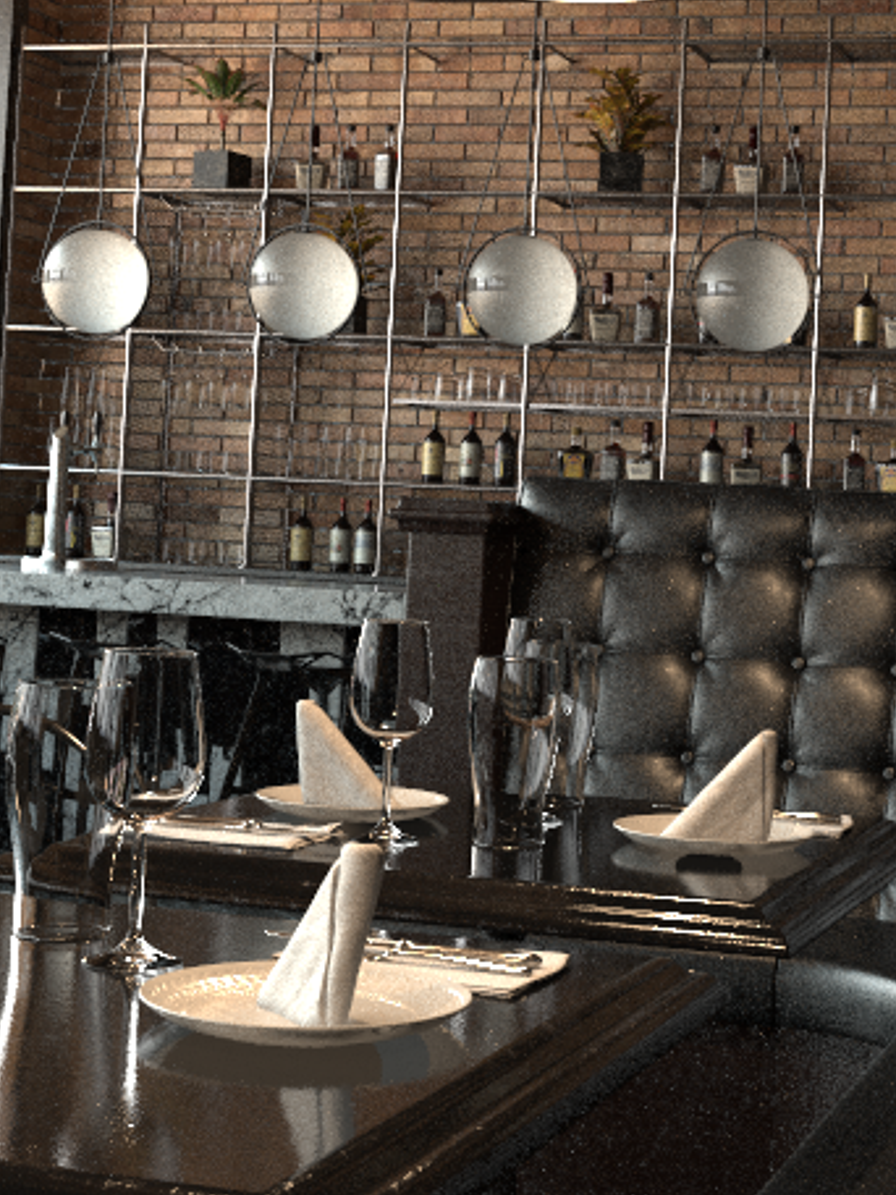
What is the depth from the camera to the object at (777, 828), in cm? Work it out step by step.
Edge pixels: (662, 828), (851, 826)
Actual size parallel to the image plane ≈ 23.6 cm
Size in pixels = √((851 - 662)² + (828 - 826)²) = 189 px
Focal length ≈ 2320 px
Depth = focal length × actual size / size in pixels = 2320 × 23.6 / 189 = 289.7 cm
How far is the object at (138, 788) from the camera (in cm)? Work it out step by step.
Edge pixels: (144, 648), (144, 975)
Actual size parallel to the image plane ≈ 25.6 cm
Size in pixels = 975 - 648 = 327 px
Depth = focal length × actual size / size in pixels = 2320 × 25.6 / 327 = 181.6 cm
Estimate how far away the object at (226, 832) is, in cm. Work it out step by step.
Edge pixels: (141, 825), (331, 838)
Actual size parallel to the image plane ≈ 21.1 cm
Size in pixels = √((331 - 141)² + (838 - 825)²) = 190 px
Depth = focal length × actual size / size in pixels = 2320 × 21.1 / 190 = 257.6 cm
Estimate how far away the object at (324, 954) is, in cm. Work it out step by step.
Edge pixels: (142, 1003), (381, 852)
Actual size parallel to the image plane ≈ 20.0 cm
Size in pixels = √((381 - 142)² + (1003 - 852)²) = 283 px
Depth = focal length × actual size / size in pixels = 2320 × 20.0 / 283 = 164.0 cm
